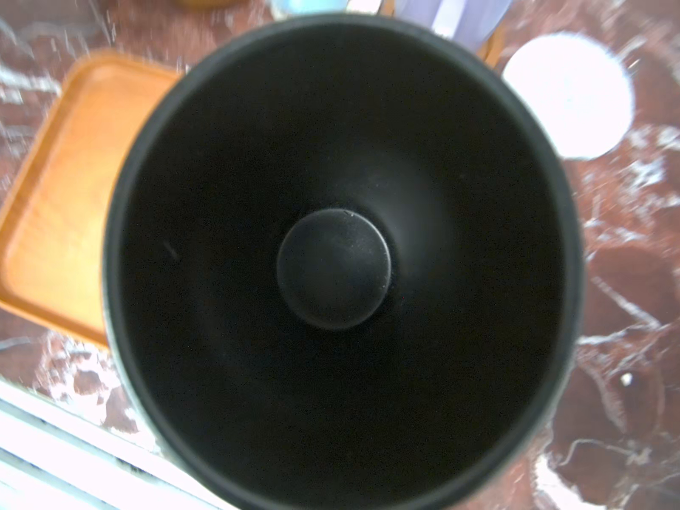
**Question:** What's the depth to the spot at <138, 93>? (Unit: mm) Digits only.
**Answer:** 252

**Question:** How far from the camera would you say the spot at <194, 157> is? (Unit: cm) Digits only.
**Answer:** 6.7

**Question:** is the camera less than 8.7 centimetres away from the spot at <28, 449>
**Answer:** no

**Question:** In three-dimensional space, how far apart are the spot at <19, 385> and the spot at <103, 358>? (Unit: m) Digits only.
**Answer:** 0.071

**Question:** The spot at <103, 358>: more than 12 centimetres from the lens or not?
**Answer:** yes

